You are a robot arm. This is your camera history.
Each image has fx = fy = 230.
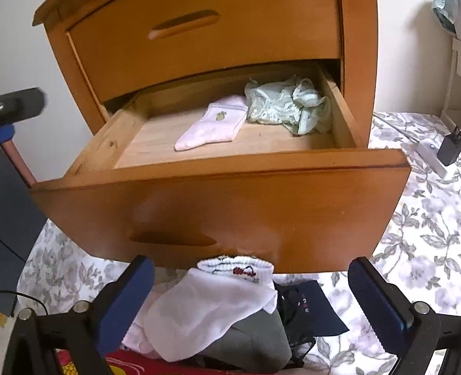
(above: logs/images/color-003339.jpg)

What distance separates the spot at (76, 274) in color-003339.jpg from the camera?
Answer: ~445 mm.
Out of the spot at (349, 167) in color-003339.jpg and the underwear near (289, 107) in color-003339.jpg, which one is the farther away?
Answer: The underwear near (289, 107) in color-003339.jpg.
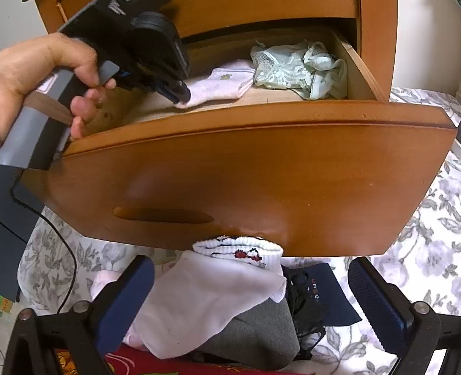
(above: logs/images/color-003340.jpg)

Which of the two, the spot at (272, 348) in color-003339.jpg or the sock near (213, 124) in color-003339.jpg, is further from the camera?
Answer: The sock near (213, 124) in color-003339.jpg.
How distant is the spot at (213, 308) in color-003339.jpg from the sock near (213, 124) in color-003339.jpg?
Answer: ~253 mm.
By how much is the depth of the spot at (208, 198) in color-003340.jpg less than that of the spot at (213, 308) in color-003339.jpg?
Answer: 57 mm.
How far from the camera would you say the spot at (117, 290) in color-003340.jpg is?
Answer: ~82 mm.
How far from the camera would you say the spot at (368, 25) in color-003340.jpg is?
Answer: ~178 mm.
